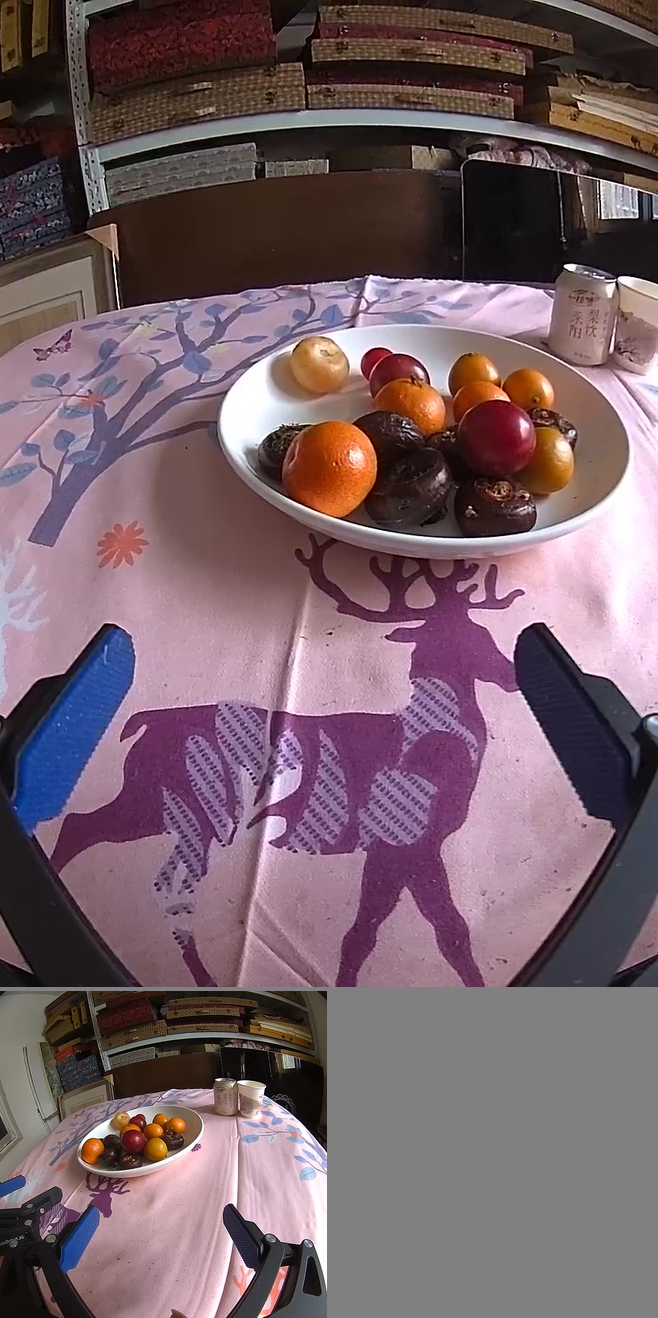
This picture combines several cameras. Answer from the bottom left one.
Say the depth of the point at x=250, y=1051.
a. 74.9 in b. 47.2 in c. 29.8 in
c.
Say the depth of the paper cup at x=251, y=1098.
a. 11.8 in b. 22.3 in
a.
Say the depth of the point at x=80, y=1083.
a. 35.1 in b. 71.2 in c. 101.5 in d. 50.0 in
d.
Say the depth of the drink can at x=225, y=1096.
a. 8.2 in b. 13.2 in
b.
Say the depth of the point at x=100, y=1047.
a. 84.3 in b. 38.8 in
b.
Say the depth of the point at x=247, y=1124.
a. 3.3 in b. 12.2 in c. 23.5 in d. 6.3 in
b.
